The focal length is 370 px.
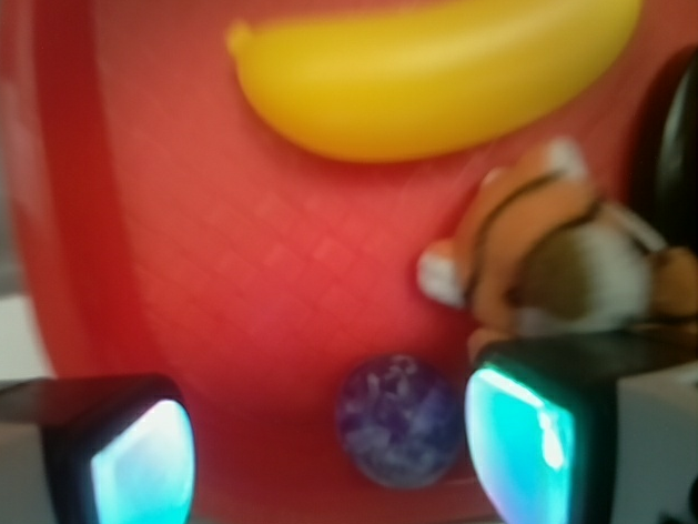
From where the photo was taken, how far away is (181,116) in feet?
0.29

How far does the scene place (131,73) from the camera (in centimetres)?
8.5

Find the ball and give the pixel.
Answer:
(401,422)

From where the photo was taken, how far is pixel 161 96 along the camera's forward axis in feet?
0.29

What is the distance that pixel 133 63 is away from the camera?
0.277 feet

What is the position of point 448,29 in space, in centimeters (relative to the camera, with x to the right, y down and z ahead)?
(2.0, -4.6, 7.1)

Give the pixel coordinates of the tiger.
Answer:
(548,257)

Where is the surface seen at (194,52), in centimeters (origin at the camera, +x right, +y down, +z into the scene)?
(-3.7, -5.1, 8.5)

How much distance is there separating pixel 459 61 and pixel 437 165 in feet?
0.09

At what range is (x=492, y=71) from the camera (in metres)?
0.07

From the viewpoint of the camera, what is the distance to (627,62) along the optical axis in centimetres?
8.6

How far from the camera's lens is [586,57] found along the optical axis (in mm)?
73

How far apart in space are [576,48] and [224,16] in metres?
0.08

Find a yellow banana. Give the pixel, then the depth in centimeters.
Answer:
[426,74], 7.2 centimeters

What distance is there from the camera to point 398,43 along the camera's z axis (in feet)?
0.23
